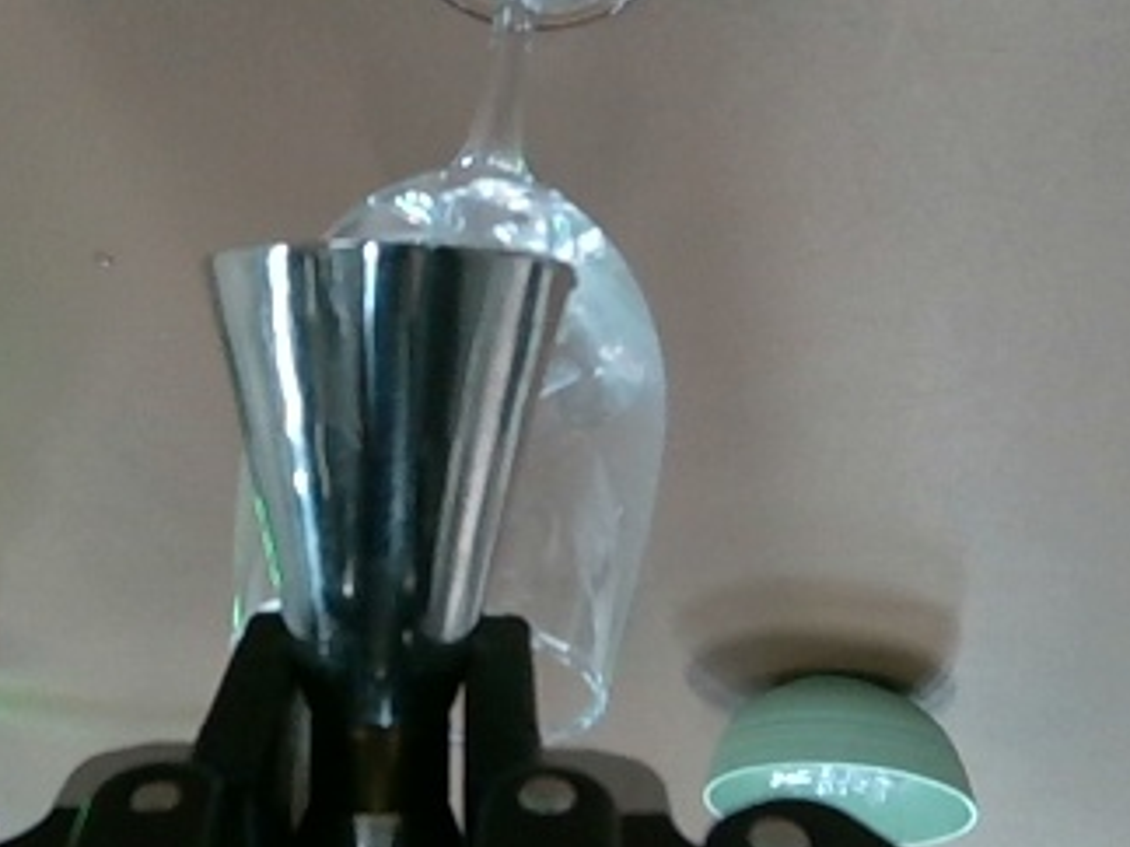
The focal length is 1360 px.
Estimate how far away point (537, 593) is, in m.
0.256
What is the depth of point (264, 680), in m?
0.144
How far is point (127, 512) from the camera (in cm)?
64.4
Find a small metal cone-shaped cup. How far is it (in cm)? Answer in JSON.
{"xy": [383, 358], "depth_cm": 13.9}
